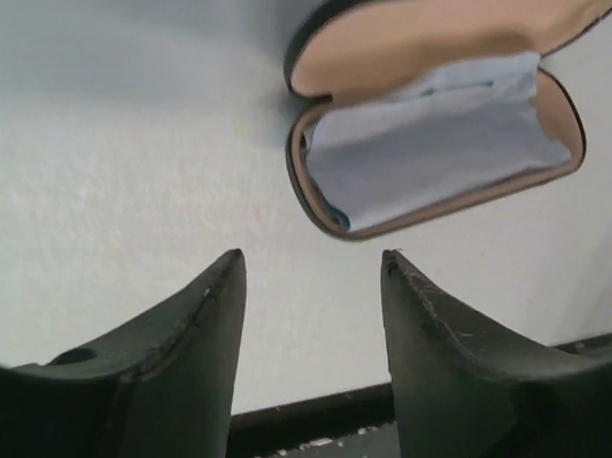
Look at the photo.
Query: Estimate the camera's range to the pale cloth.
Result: approx. 227 millimeters
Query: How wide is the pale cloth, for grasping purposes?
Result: approx. 55 millimeters
